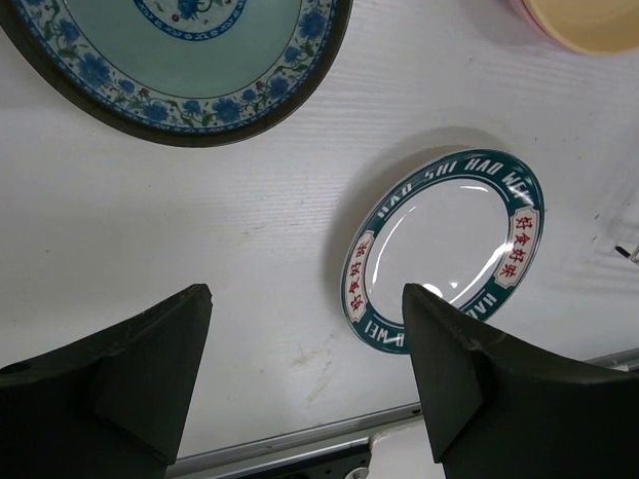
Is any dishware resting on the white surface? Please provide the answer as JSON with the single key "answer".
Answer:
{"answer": "yes"}
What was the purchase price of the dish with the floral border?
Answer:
The price of the dish cannot be determined from the photograph.
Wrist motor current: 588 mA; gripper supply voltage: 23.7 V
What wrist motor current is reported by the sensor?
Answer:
The reported wrist motor current is 588 mA.
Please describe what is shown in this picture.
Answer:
Two dark gripper fingers extend over a white surface holding an oval plate with a lettered green rim, part of a larger dish with a blue floral border, and part of a pink and cream item in the upper right corner.
Does the teal plate at pixel (173, 59) sit beyond the 30 centimeters mark from the camera? (Y/N)
Answer:
N
What's the camera depth reading for the lettered plate at pixel (447, 248)? In cm, please. Reply in plain English.
Answer:
31.6 centimeters.
